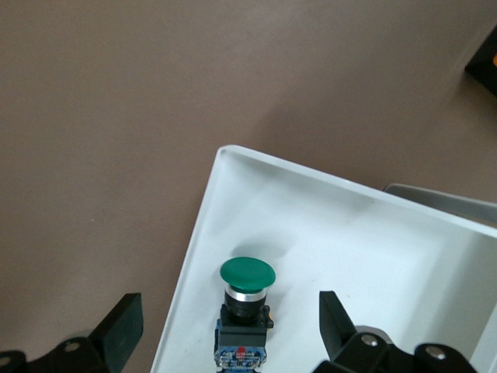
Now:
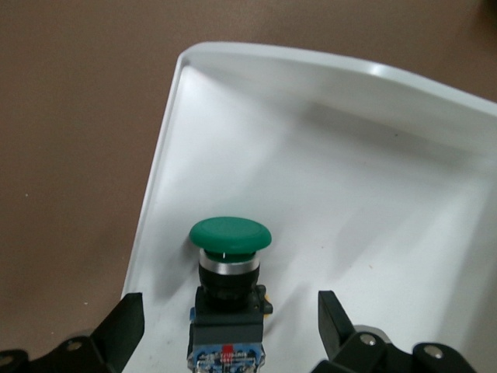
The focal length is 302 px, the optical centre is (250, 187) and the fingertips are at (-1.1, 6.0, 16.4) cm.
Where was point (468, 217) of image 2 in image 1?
[426, 263]
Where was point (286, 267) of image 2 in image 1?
[285, 294]
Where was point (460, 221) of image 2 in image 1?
[420, 266]
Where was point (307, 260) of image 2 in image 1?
[302, 290]
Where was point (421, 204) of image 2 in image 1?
[391, 251]
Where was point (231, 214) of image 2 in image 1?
[248, 255]
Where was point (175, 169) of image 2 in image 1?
[211, 223]
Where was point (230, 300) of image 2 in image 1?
[245, 318]
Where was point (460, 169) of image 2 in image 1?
[422, 228]
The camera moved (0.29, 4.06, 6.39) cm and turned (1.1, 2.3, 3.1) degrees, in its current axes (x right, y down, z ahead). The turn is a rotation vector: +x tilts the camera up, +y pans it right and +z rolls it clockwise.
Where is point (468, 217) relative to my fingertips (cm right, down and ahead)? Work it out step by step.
In image 1: (426, 263)
Lens distortion: small
Corrected for the turn = (426, 263) rotated by (-1.1, -2.3, -3.1) degrees = (415, 258)
Disparity in x = 415 − 468 = -53 px
Pixels from centre = 415 − 250 = 165 px
Depth = (focal length × move right − pixels from centre × move ahead) ÷ disparity = (302 × 0.29 − 165 × 6.39) ÷ (-53) = (87.58 − 1054.35) ÷ (-53) = -966.77 ÷ (-53) = 18.2 cm
Right of the camera ≈ 13.4 cm
Down from the camera ≈ 1.8 cm
From the fingertips = (right, down, depth) − fingertips = (13.4, 1.8, 18.2) − (-1.1, 6.0, 16.4) = (14.5, -4.2, 1.8) cm
Is that point where the fingertips would close? no
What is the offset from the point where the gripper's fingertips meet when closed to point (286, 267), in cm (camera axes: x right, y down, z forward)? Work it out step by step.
In image 1: (285, 294)
Lens distortion: small
Corrected for the turn = (285, 294) rotated by (-1.1, -2.3, -3.1) degrees = (279, 298)
Disparity in y = 298 − 267 = 31 px
Pixels from centre = 298 − 187 = 111 px
Depth = (focal length × move down − pixels from centre × move ahead) ÷ disparity = (302 × 4.06 − 111 × 6.39) ÷ 31 = (1226.12 − 709.29) ÷ 31 = 516.83 ÷ 31 = 16.7 cm
Right of the camera = (x − centre x) × depth ÷ focal length = (286 − 250) × 16.7 ÷ 302 = 2.0 cm
Down from the camera = (y − centre y) × depth ÷ focal length = (267 − 187) × 16.7 ÷ 302 = 4.4 cm
From the fingertips = (right, down, depth) − fingertips = (2.0, 4.4, 16.7) − (-1.1, 6.0, 16.4) = (3.1, -1.6, 0.3) cm
Is that point where the fingertips would close? maybe
